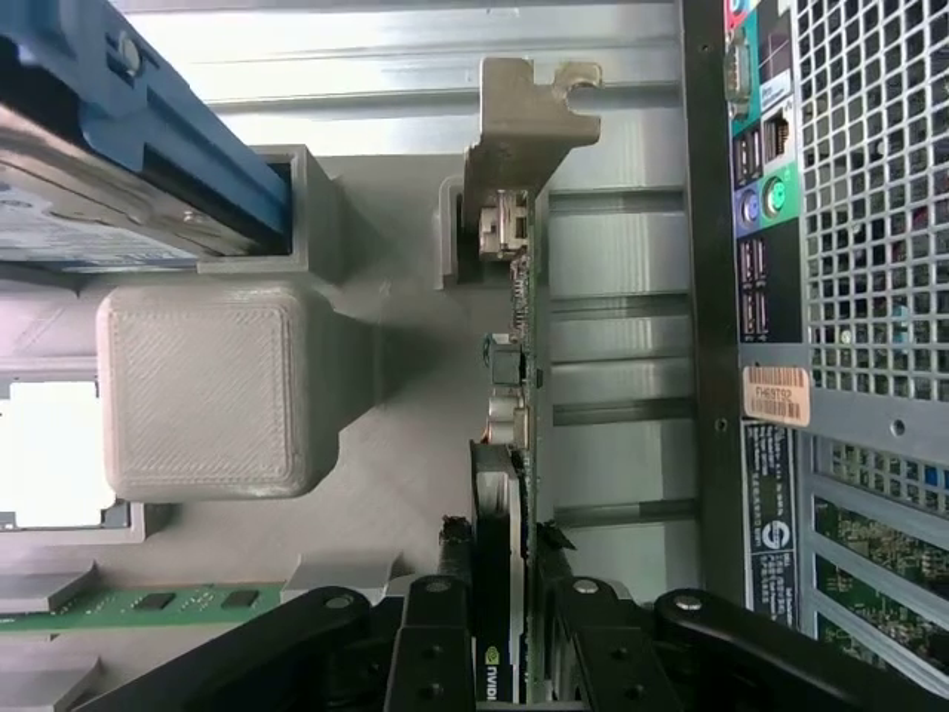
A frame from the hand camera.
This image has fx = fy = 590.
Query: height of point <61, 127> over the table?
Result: 5.2 in
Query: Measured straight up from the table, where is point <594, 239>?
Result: 0.0 in
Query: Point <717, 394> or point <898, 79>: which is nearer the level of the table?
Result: point <717, 394>
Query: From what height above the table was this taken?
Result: 8.6 in
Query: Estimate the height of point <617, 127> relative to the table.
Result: 0.0 in
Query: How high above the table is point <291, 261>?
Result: 1.5 in
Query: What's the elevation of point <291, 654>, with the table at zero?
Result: 5.2 in
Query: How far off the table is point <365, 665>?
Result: 4.9 in
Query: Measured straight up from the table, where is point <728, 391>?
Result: 0.7 in
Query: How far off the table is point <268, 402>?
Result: 5.6 in
